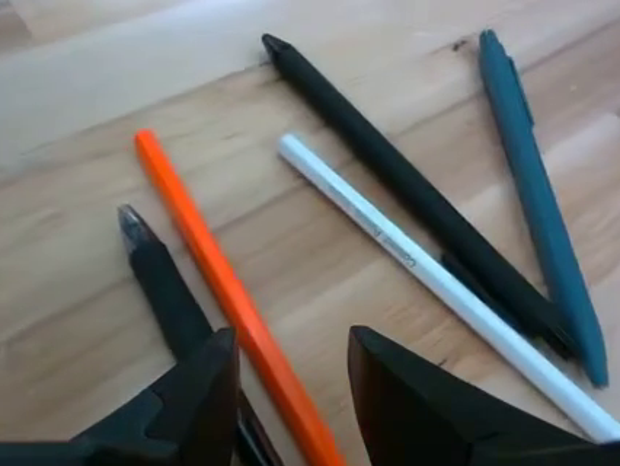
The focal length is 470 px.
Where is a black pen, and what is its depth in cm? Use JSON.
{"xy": [501, 281], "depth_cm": 13.6}
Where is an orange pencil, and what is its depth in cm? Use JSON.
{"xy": [281, 383], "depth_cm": 11.7}
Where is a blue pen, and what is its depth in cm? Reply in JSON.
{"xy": [498, 70], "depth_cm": 18.3}
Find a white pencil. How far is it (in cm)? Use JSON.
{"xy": [524, 357], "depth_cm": 12.7}
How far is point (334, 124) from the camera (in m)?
0.16
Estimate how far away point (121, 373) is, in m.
0.12
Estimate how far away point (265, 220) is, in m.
0.14
